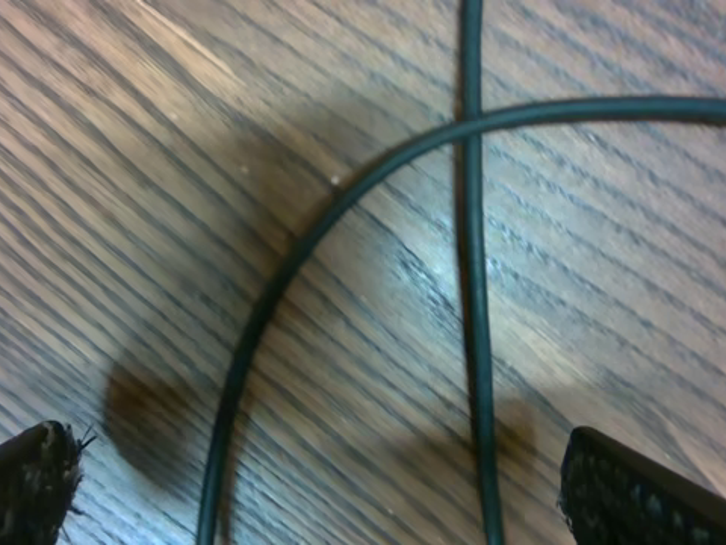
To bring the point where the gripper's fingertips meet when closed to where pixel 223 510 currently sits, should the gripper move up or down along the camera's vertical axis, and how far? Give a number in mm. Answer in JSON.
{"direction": "down", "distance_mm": 19}

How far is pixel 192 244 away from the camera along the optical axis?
10.4cm

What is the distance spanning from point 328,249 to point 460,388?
0.04 metres

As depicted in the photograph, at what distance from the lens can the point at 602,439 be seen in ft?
0.29

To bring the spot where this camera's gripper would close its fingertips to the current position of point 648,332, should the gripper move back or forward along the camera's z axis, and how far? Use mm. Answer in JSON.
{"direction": "forward", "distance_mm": 18}

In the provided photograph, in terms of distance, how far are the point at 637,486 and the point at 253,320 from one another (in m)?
0.07

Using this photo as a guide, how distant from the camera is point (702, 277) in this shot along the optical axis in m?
0.11

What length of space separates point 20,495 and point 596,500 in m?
0.10

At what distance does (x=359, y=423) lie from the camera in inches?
4.30

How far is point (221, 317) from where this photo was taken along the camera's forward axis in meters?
0.11

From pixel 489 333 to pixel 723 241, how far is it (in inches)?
2.18

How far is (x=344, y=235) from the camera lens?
10.6 centimetres

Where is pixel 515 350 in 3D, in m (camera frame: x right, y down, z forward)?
(0.033, 0.017, 0.111)

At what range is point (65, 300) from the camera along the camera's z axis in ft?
0.34

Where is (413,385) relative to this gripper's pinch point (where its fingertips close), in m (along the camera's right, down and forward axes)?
(0.018, -0.009, 0.015)

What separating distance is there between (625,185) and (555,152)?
0.02 meters

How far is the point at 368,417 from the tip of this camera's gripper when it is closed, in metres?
0.02

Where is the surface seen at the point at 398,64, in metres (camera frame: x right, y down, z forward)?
(0.007, -0.044, 0.105)

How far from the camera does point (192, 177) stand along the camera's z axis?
4.07 inches

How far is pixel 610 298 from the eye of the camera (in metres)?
0.11

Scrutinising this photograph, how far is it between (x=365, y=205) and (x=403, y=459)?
0.187 ft

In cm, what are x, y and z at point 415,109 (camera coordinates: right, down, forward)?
(1.1, -3.5, 10.6)
